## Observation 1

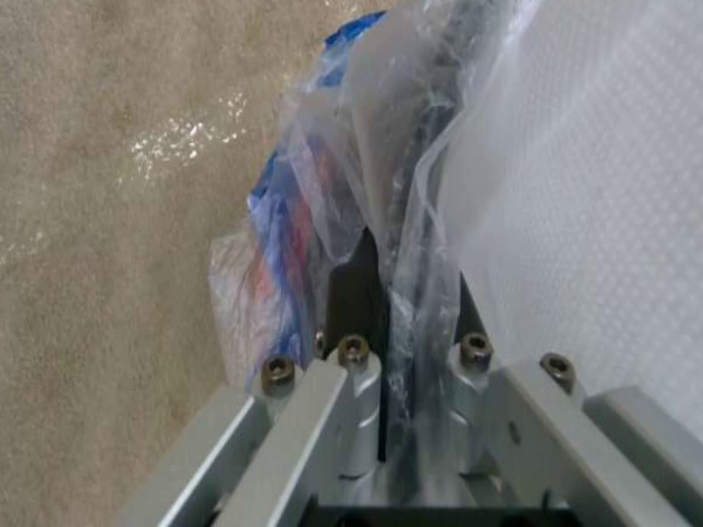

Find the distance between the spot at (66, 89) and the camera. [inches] 14.6
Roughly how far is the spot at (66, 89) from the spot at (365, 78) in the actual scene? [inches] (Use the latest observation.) 14.9
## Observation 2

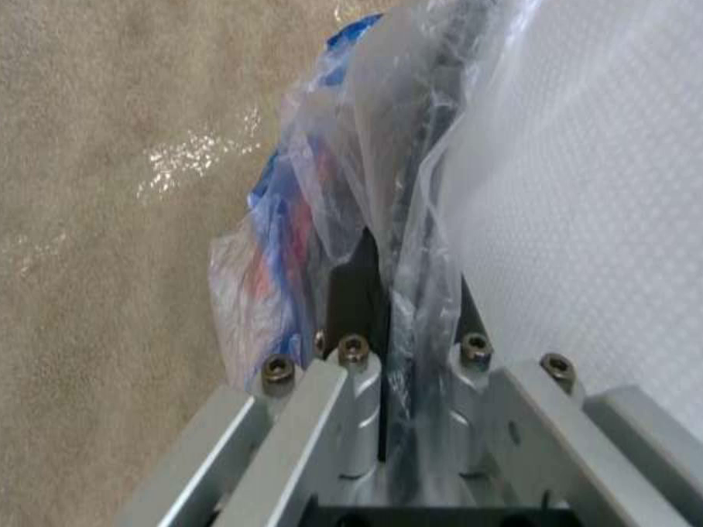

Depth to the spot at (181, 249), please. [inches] 16.3
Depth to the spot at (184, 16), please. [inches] 17.1
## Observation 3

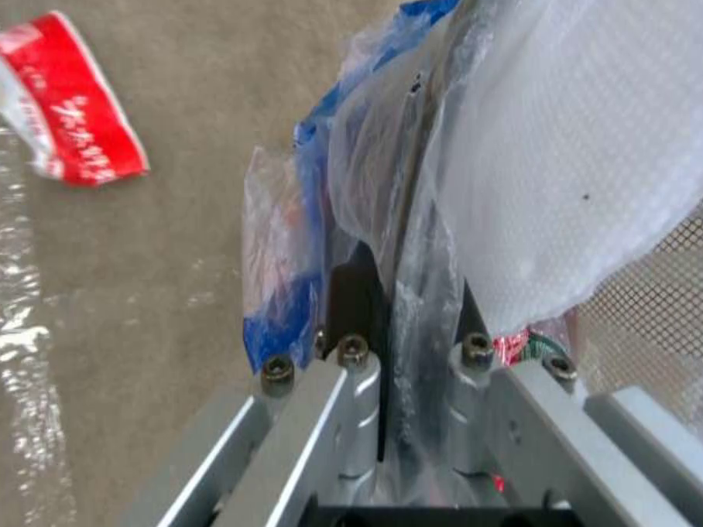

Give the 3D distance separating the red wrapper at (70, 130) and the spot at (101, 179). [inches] 2.0
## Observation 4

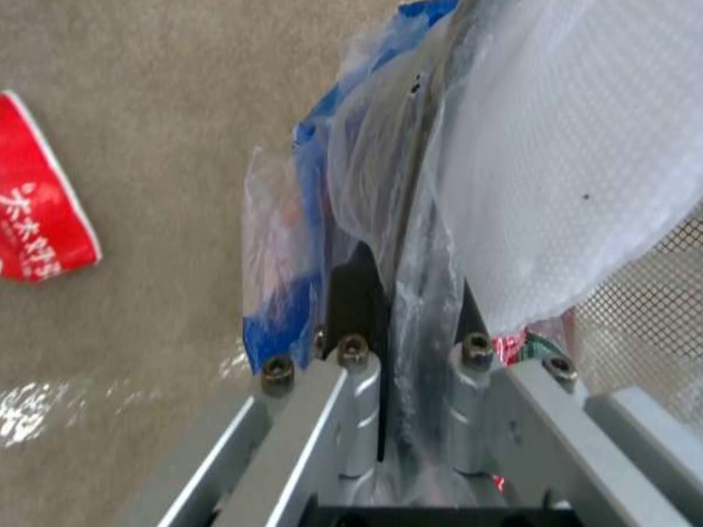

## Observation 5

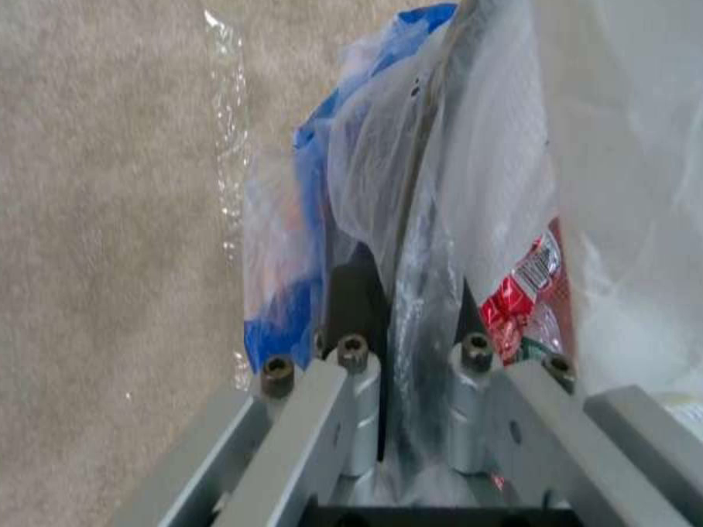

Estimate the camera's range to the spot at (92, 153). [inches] 16.6
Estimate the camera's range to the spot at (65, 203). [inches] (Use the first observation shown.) 14.4
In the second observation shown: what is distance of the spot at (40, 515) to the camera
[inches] 13.9
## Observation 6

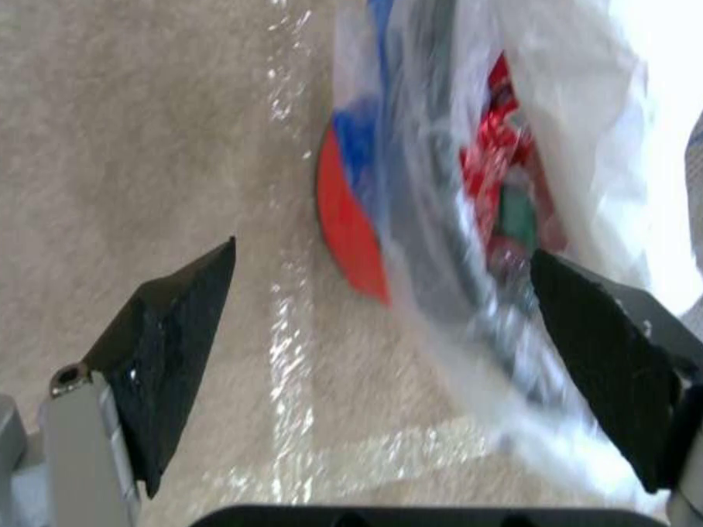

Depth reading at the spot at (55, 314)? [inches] 12.9
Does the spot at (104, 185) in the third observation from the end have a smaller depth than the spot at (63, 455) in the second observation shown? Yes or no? No
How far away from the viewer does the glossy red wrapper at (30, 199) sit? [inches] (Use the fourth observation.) 15.5
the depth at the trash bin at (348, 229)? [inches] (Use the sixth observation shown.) 15.5
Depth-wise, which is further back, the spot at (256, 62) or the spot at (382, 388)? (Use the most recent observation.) spot at (382, 388)
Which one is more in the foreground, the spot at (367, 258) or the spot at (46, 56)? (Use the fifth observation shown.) spot at (367, 258)
